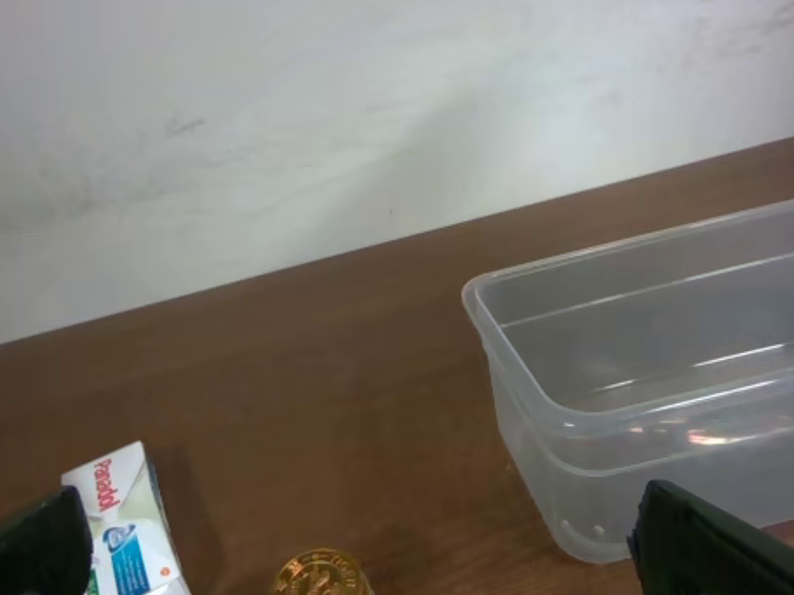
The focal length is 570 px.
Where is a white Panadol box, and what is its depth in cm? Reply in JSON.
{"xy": [140, 594], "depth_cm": 26.5}
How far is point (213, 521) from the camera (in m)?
0.33
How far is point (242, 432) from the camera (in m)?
0.40
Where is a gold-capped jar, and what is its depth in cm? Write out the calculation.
Position in the image: (321, 594)
Edge pixels: (272, 587), (370, 587)
Size in the image = 370 - 272 = 98 px
True size: about 3.9 cm
Distance from the camera = focal length * true size / size in the image = 570 * 3.9 / 98 = 22.7 cm
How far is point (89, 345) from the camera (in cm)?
56.3
